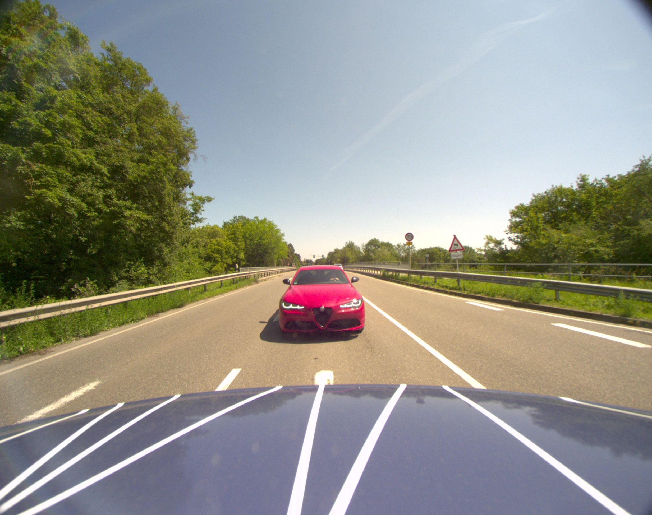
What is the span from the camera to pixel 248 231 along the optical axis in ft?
194

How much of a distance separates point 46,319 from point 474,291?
12588mm

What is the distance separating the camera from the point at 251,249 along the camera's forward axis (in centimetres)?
6850

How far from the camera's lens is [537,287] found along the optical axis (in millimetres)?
7639

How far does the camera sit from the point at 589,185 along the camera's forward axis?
81.3 ft

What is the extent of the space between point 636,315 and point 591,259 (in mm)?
16051

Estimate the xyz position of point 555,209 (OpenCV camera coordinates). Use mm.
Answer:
(23765, -4959, 25672)

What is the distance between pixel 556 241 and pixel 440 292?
543 inches

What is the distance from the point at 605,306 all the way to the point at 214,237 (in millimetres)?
59272

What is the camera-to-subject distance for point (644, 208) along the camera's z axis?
17.4 m

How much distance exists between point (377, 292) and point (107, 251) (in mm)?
12457

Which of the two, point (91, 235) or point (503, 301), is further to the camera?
point (91, 235)

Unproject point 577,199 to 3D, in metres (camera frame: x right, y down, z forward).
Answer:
(23.55, -5.43, 23.26)

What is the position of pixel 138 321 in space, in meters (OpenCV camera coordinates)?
(-5.34, 1.83, 6.68)

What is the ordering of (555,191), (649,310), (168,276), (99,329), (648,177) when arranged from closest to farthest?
1. (99,329)
2. (649,310)
3. (168,276)
4. (648,177)
5. (555,191)

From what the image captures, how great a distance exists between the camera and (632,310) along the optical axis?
5868 millimetres

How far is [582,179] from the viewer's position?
24.8 meters

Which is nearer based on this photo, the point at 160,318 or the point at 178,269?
the point at 160,318

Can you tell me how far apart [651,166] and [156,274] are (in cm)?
3508

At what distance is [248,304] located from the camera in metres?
9.92

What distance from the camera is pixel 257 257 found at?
211 feet

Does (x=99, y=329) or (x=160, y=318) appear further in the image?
(x=160, y=318)

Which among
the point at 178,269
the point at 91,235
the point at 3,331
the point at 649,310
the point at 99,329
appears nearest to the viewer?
the point at 3,331
